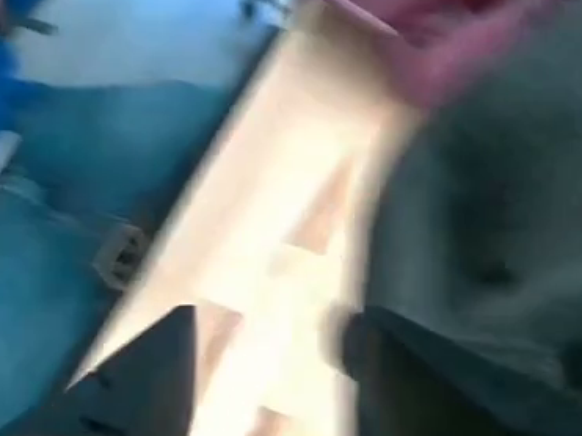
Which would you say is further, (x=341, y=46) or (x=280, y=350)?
(x=341, y=46)

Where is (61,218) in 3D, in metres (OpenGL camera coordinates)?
(-0.255, -0.001, -0.544)

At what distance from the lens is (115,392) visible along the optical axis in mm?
64

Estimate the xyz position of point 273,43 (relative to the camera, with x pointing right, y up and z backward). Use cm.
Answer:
(-2.0, 18.5, -54.9)

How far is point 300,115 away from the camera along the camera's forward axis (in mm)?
492

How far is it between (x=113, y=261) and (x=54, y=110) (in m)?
0.33

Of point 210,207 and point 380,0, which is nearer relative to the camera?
point 210,207

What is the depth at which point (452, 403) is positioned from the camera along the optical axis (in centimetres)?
7.2

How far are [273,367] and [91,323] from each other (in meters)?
0.15

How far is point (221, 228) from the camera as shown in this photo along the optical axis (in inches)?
17.00

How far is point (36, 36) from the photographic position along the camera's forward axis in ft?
6.44

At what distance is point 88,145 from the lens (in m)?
0.58

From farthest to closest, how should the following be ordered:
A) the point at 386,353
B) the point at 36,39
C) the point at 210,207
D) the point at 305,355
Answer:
1. the point at 36,39
2. the point at 210,207
3. the point at 305,355
4. the point at 386,353

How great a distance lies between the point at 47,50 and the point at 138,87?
61.50 inches

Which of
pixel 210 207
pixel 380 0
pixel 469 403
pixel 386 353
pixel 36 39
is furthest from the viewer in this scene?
pixel 36 39

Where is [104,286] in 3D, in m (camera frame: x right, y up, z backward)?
(-0.145, -0.053, -0.380)

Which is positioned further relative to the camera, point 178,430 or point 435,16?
point 435,16

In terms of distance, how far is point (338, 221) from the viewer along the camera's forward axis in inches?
16.81

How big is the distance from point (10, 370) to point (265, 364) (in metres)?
0.28

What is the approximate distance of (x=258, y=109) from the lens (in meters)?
0.50

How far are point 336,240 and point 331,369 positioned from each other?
104 millimetres

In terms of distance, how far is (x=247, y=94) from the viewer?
0.51 metres

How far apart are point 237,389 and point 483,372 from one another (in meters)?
0.31
